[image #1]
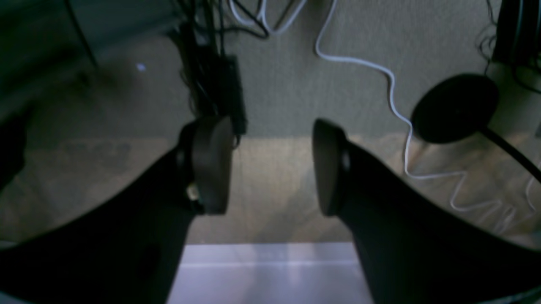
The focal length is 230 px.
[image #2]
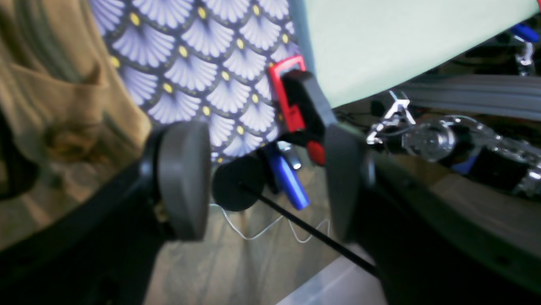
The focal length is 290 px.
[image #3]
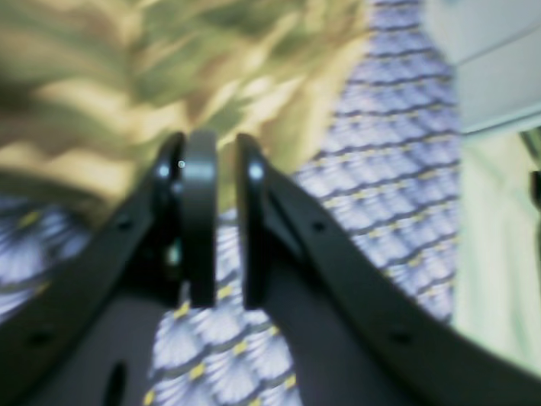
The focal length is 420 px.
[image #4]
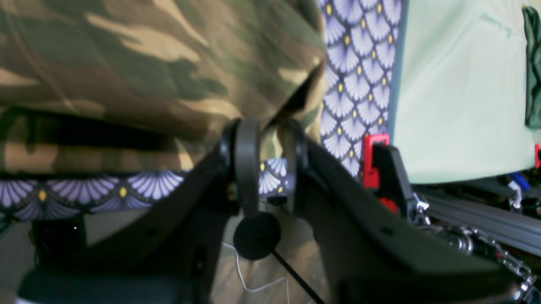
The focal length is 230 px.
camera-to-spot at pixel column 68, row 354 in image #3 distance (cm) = 5
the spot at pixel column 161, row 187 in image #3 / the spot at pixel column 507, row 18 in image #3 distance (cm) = 52
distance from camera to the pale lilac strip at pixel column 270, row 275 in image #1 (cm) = 106
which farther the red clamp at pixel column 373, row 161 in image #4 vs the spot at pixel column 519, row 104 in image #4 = spot at pixel column 519, row 104 in image #4
